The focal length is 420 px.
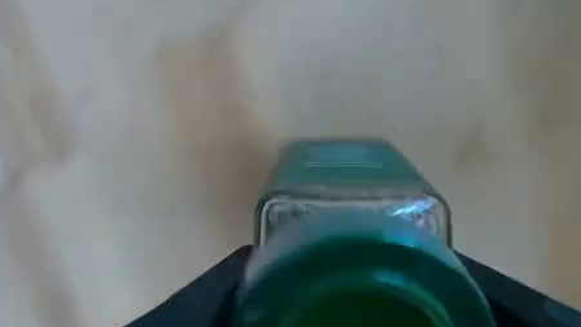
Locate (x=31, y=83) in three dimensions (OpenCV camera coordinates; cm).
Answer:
(-10.1, -3.1, 17.0)

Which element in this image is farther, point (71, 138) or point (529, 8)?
point (71, 138)

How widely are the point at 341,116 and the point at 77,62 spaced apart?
0.104 meters

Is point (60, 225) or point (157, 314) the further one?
point (60, 225)

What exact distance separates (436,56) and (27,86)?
15.8 cm

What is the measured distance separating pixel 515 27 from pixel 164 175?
14.5cm

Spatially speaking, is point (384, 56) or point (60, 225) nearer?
point (384, 56)

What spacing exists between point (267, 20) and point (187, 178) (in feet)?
0.226

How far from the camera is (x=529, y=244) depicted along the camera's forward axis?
16.6cm

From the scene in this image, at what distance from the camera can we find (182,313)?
0.068 metres

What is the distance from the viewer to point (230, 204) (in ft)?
0.566

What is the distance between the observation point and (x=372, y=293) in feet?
0.204

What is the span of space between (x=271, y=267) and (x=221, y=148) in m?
0.108

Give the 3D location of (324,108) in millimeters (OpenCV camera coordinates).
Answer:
(13, -21, 162)

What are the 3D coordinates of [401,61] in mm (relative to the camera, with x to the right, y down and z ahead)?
(41, -38, 157)

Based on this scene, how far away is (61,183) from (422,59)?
15.3 centimetres

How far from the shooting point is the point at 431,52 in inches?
6.12

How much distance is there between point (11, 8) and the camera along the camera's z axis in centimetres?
16.5

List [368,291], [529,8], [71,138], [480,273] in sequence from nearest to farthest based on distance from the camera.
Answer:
[368,291], [480,273], [529,8], [71,138]

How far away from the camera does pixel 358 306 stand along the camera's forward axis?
63mm

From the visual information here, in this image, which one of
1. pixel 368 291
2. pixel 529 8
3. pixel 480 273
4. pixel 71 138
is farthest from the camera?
pixel 71 138

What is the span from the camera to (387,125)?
0.530 feet

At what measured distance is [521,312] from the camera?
0.066 m
